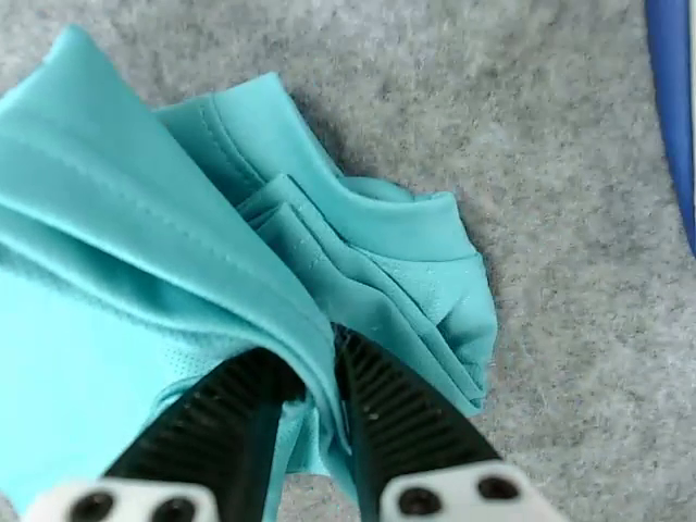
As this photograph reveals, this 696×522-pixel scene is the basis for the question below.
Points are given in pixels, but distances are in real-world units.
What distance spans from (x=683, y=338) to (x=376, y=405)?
6.13 inches

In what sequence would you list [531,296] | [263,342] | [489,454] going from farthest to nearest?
[531,296]
[263,342]
[489,454]

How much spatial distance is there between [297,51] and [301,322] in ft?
0.299

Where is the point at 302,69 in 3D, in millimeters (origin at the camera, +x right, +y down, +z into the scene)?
(-11, -59, 159)

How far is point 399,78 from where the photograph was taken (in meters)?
0.161

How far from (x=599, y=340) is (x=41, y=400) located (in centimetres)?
19.2

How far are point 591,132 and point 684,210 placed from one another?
0.044 metres

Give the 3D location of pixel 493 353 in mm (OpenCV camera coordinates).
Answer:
(59, 37, 186)

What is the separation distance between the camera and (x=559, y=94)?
0.164 metres

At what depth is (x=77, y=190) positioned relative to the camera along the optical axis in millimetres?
93

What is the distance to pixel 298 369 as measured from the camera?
0.112 metres

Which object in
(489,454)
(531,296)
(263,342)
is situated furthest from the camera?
(531,296)

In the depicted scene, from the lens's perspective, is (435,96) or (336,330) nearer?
(336,330)

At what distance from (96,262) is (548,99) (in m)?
0.145

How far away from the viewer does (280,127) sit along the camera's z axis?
14.3cm

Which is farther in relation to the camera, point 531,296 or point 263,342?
point 531,296

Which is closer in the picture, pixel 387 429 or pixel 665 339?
pixel 387 429

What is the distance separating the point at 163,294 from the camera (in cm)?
11.3

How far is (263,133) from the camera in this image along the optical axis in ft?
0.475

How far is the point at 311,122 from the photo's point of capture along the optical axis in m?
0.163

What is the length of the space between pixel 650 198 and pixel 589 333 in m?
0.053

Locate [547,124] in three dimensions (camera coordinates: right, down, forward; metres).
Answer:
(0.071, -0.044, 0.167)

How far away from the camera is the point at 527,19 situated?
0.159 metres
